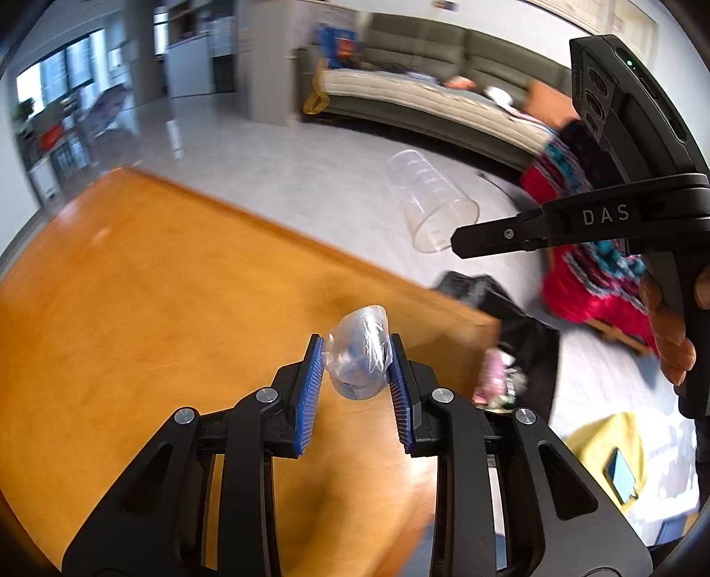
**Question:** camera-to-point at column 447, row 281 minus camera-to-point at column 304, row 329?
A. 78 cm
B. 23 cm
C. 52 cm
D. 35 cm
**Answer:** D.

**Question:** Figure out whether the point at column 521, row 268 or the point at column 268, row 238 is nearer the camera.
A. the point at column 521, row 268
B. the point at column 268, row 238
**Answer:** B.

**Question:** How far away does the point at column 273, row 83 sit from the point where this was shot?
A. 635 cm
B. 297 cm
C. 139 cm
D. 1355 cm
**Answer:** C.

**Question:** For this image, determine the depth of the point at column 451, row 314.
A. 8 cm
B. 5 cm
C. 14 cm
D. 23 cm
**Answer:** D.

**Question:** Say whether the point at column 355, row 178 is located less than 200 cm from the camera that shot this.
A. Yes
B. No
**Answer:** A.

